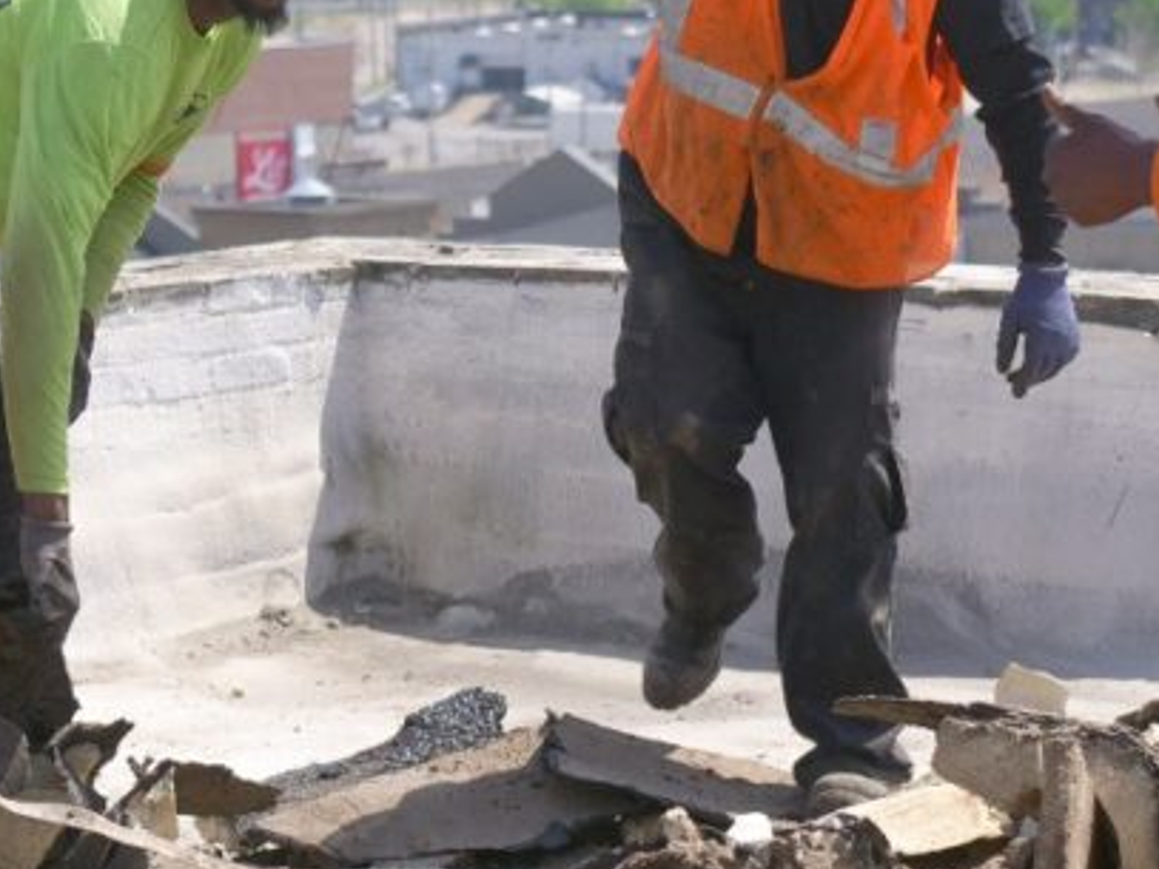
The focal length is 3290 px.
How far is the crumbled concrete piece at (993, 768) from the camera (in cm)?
476.2
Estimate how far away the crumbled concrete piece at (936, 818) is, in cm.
483.2
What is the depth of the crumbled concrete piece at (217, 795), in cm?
557.0
